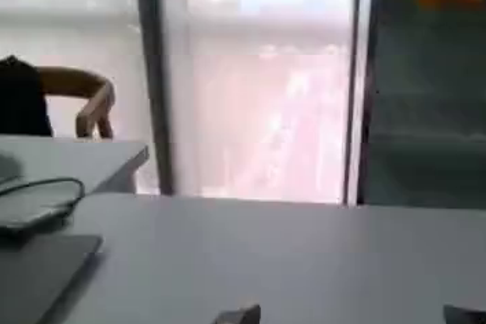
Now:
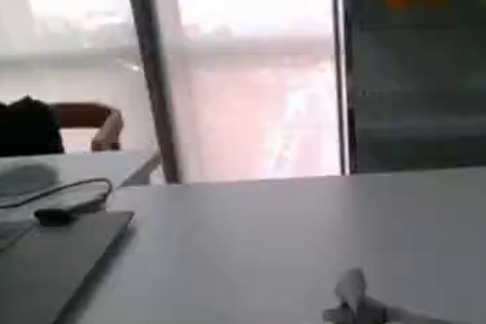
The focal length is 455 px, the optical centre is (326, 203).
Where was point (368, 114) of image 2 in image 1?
[382, 118]
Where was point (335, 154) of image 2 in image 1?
[340, 157]
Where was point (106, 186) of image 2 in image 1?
[76, 188]
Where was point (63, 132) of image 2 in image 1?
[50, 99]
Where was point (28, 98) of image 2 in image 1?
[12, 58]
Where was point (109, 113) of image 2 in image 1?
[99, 85]
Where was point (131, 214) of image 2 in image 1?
[98, 240]
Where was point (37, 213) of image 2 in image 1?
out of view
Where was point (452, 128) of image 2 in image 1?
[472, 144]
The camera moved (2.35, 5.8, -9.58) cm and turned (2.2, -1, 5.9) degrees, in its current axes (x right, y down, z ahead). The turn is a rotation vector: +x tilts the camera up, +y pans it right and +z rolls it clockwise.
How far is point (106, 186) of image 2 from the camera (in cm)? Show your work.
Same point in image 1: (76, 188)
Lens distortion: small
Without the rotation = (76, 188) rotated by (-2.2, 1, -5.9) degrees = (87, 231)
Shift in y = 231 - 186 = 45 px
Pixels from centre = 231 - 203 = 28 px
Depth = (focal length × move down - pixels from centre × move ahead) / shift = (455 × 5.8 - 28 × (-9.58)) / 45 = (2639 - (-268.24)) / 45 = 2907.24 / 45 = 64.6 cm
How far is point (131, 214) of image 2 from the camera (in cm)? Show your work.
Same point in image 1: (98, 240)
Lens distortion: small
Without the rotation = (98, 240) rotated by (-2.2, 1, -5.9) degrees = (113, 280)
Shift in y = 280 - 214 = 66 px
Pixels from centre = 280 - 203 = 77 px
Depth = (focal length × move down - pixels from centre × move ahead) / shift = (455 × 5.8 - 77 × (-9.58)) / 66 = (2639 - (-737.66)) / 66 = 3376.66 / 66 = 51.2 cm
